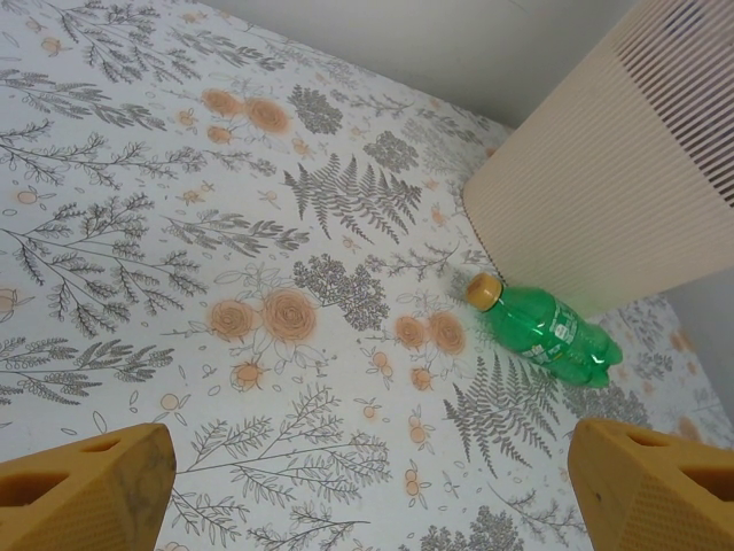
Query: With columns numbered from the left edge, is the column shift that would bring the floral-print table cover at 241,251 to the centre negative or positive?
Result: positive
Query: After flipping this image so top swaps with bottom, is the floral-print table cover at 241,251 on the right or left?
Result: left
